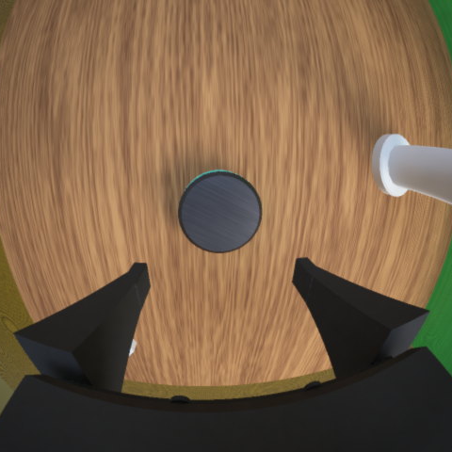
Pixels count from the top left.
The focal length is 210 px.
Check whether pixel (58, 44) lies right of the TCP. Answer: no
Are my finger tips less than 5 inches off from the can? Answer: yes
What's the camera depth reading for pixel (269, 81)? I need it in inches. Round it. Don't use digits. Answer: eight inches
